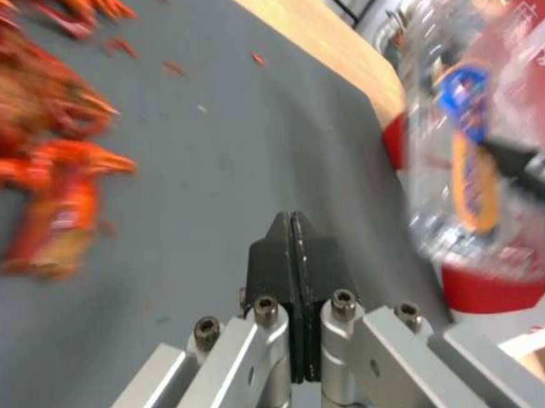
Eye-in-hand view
How far is the surface at column 118, row 299 away from the surface at column 280, row 66? In meters, please. Answer in a sentence. From the surface at column 118, row 299 to the surface at column 280, row 66 it is 0.31 m.
Find the depth of the surface at column 135, row 28. In meters, please. Answer in a sentence. The surface at column 135, row 28 lies at roughly 0.25 m from the camera.
the surface at column 392, row 135 further than 0.7 m from cam
(yes/no) No
From where this photo was taken, how far away is the surface at column 288, row 198? In meters, please. Answer in a sentence. From the viewpoint of this photo, the surface at column 288, row 198 is 0.29 m away.
The surface at column 118, row 299 — depth? In meters, please. Answer in a sentence. Seen from the camera, the surface at column 118, row 299 lies at a depth of 0.16 m.
